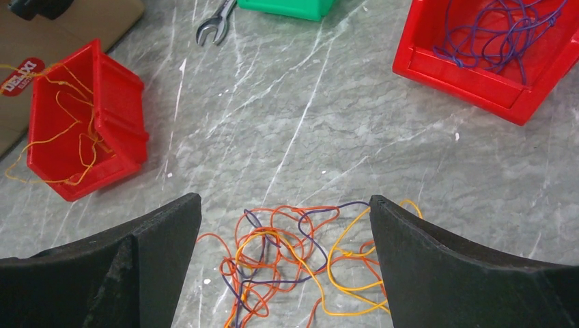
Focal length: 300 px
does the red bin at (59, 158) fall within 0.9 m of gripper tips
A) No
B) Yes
B) Yes
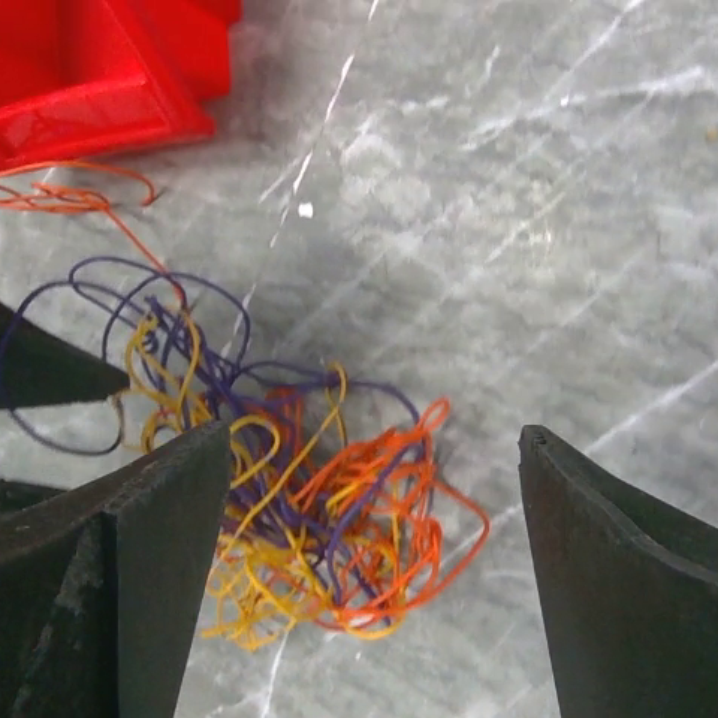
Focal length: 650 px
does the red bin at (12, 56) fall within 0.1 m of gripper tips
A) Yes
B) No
B) No
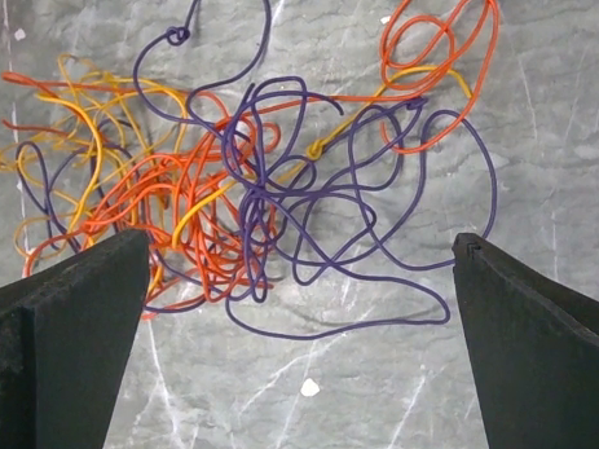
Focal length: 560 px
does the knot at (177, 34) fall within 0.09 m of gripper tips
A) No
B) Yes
A) No
